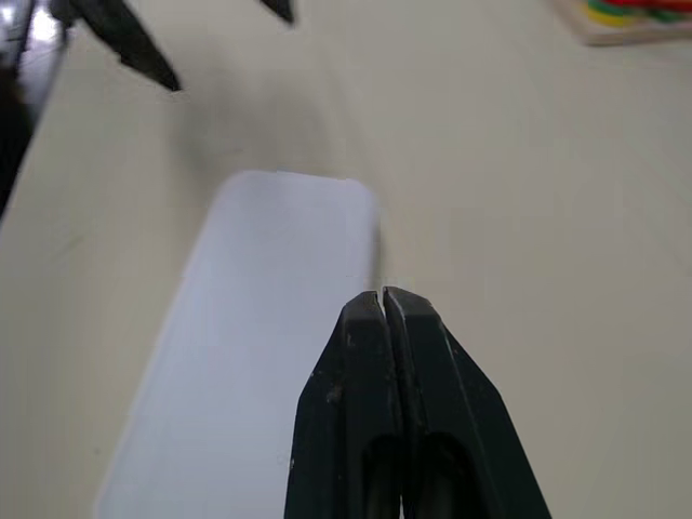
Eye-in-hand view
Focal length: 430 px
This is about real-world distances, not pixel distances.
The spot at (427,389) lies at a distance from the spot at (321,129) of about 26.3 centimetres.
The picture puts the spot at (119,43) at a depth of 18.8 centimetres.
The camera depth at the spot at (324,376) is 6.8 centimetres.
The Euclidean distance from the spot at (324,376) to the spot at (210,195) measures 21.5 centimetres.
The camera is separated from the spot at (210,195) by 26.0 centimetres.
Straight-line distance, the spot at (119,43) to the spot at (399,399): 20.1 centimetres.
The z-distance from the camera to the spot at (321,129) is 30.0 centimetres.
